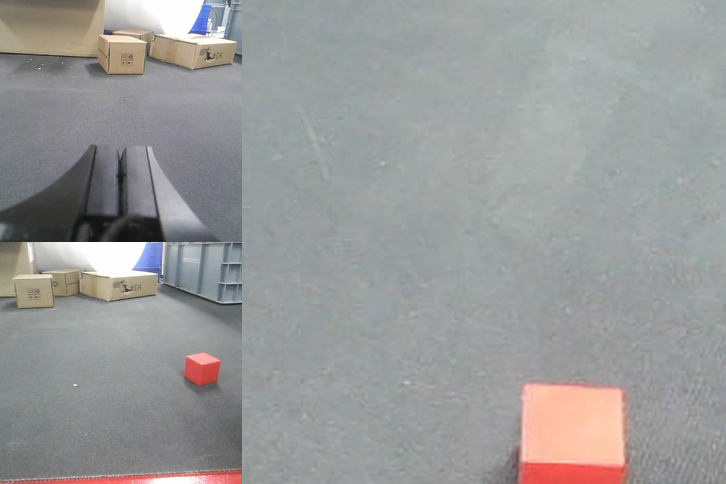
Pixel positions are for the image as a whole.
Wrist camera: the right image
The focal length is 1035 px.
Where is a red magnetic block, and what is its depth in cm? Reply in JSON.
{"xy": [572, 453], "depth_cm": 34.5}
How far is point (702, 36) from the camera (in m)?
0.596
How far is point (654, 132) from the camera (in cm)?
53.0
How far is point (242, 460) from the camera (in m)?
0.380
